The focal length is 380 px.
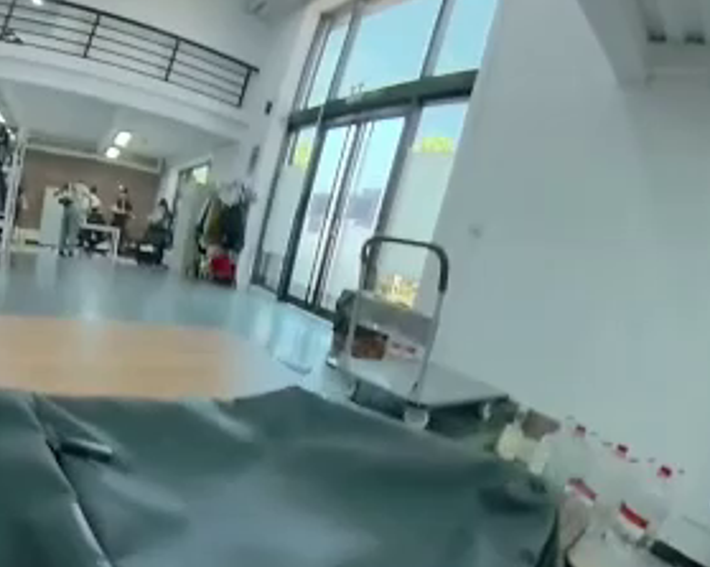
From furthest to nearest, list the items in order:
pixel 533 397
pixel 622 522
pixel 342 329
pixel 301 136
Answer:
pixel 301 136, pixel 342 329, pixel 533 397, pixel 622 522

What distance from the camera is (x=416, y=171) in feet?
12.94

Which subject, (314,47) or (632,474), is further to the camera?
(314,47)

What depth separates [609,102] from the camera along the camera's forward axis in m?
2.30

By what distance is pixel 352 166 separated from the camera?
466.4 cm

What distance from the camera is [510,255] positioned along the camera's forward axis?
264.9cm

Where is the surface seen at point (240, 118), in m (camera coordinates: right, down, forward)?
(-1.872, -2.785, 6.343)

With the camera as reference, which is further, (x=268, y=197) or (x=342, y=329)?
(x=268, y=197)

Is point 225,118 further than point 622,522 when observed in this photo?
Yes

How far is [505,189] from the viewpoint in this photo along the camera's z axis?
109.50 inches

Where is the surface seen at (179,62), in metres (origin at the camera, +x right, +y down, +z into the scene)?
(-2.721, -3.591, 5.738)

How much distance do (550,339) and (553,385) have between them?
30.1 centimetres

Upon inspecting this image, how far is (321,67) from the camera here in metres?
5.60

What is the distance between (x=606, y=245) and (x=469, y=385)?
4.092 feet

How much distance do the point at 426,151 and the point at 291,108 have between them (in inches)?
114.07

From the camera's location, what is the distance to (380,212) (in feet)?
13.50

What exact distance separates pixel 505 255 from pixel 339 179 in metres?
2.63

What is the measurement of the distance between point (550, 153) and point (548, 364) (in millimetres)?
1484

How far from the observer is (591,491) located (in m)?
1.71

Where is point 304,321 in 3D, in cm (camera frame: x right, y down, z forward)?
(-53.6, 39.0, 402.2)

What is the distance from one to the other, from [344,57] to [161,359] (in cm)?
560.7

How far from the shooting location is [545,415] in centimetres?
212.7

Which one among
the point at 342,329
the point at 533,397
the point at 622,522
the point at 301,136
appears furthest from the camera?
the point at 301,136
